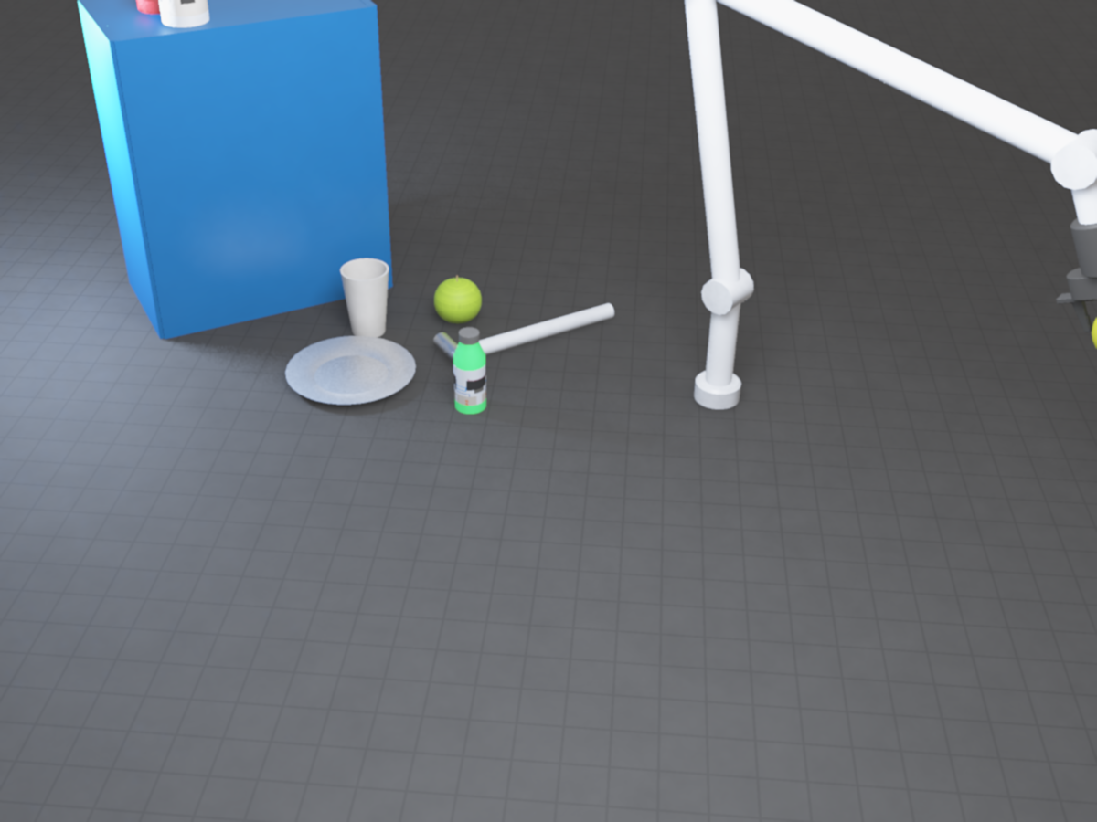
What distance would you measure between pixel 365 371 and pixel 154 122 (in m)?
0.483

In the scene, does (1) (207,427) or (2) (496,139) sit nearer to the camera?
(1) (207,427)

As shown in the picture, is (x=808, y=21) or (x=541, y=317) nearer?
(x=808, y=21)

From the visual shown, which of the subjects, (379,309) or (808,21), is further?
(379,309)

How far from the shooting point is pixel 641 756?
142.6 cm

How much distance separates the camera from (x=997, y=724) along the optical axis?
4.831 feet

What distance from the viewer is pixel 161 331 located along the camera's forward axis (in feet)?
7.002

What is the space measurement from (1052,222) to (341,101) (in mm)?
1398

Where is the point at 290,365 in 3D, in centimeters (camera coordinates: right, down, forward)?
(-40.3, -7.1, 205.1)

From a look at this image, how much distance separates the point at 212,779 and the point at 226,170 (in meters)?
1.015

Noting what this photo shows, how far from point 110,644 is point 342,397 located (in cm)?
56.0

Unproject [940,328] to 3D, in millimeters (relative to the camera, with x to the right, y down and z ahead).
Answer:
(657, -139, 2209)

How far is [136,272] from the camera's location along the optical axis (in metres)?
2.189

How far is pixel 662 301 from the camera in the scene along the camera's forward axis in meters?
2.270

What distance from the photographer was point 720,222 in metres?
1.847

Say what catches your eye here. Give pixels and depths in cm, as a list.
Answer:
- bottle (469, 373): 193.3 cm
- hammer (530, 331): 213.3 cm

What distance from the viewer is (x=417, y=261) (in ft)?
7.808

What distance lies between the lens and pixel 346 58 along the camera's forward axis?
204.3 cm
